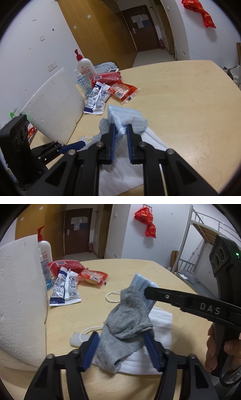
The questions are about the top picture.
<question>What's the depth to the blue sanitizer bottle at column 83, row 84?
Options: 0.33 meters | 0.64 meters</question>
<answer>0.33 meters</answer>
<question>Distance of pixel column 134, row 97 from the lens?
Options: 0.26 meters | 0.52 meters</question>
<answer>0.26 meters</answer>
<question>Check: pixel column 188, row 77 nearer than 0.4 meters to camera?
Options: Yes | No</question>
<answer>Yes</answer>
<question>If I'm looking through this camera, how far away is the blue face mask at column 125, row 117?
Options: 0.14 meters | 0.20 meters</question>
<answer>0.14 meters</answer>
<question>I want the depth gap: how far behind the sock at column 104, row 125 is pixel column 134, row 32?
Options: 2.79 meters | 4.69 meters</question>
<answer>2.79 meters</answer>
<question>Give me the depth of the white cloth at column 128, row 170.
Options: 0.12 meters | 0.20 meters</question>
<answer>0.12 meters</answer>
